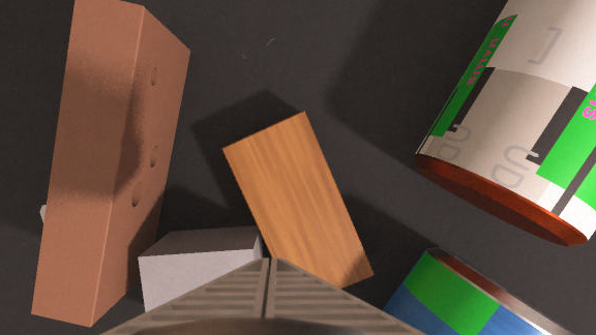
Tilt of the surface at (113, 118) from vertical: 90 deg
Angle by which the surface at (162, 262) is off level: 0 deg
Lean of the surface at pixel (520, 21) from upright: 22 deg
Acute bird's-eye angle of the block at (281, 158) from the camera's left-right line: 66 deg
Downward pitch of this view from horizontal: 86 deg
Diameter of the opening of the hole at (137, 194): 0.01 metres
